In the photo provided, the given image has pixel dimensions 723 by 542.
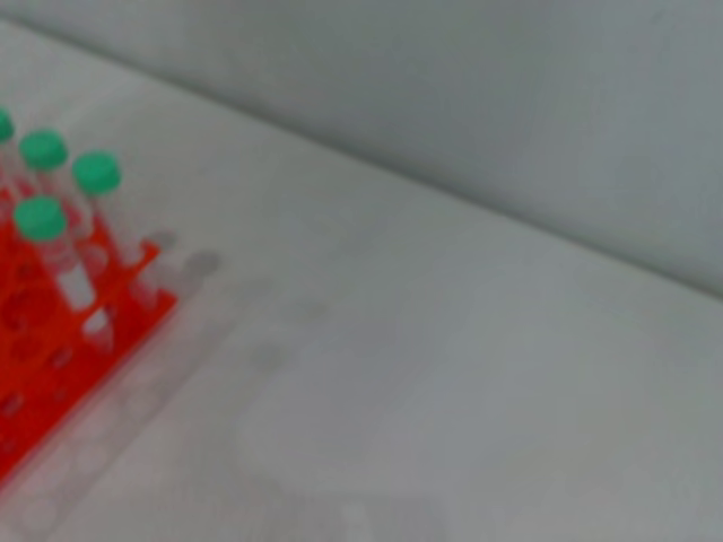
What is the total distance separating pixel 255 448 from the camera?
0.379 m

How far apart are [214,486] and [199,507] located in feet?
0.043

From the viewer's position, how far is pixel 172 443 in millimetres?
380

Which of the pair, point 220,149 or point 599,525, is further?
point 220,149

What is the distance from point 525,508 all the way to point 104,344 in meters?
0.256

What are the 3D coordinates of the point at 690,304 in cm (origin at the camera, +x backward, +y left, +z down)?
(-45.7, -21.3, 2.1)

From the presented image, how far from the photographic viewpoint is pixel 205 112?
0.580 m

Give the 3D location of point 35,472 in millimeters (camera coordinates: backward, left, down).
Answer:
(-367, 177, 106)

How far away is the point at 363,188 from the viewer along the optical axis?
0.524m

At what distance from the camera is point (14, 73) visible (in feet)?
2.004

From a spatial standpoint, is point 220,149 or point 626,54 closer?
point 626,54

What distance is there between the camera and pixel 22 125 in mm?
561

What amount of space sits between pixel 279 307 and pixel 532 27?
233 millimetres

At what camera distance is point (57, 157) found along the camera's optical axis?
0.362 meters

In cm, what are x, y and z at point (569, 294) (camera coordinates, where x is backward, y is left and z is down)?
(-45.9, -13.4, 1.4)

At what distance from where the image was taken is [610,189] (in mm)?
468

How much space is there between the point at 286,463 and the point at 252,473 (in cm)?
1.9

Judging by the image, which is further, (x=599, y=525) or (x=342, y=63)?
(x=342, y=63)

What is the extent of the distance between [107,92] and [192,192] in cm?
15.5

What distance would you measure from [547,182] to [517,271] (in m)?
0.070

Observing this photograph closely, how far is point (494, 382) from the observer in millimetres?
411
